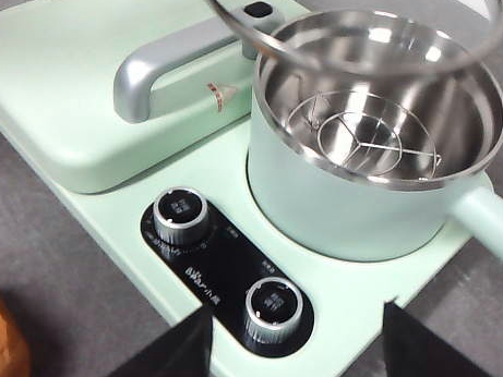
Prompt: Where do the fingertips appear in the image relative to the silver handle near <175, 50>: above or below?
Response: Below.

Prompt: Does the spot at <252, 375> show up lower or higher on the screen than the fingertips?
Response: Lower.

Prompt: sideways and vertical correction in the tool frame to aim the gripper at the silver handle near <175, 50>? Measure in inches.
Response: 3.1 in left / 1.9 in up.

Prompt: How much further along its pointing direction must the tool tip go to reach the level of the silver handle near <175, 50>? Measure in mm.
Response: 226 mm.

